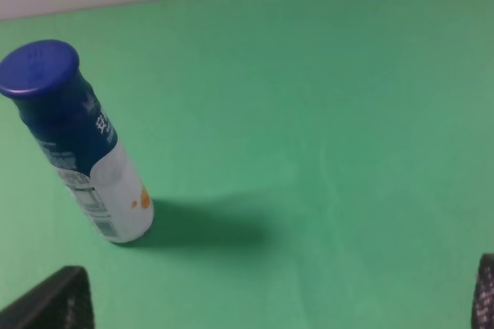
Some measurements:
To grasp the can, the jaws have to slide left.
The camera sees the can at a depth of 28.8 cm.
